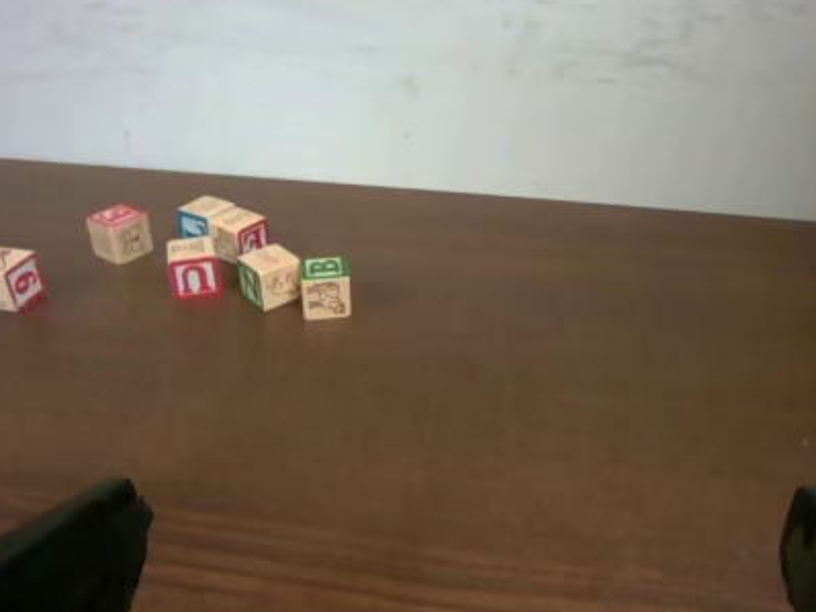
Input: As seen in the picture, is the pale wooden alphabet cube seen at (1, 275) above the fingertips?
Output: Yes
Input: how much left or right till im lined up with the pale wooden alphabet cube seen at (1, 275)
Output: Left: 11.2 in
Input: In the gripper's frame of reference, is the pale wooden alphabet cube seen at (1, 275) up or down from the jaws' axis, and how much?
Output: Down: 3.9 in
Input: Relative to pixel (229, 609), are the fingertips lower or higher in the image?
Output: Higher
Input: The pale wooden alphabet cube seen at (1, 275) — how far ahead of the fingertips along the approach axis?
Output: 11.6 in
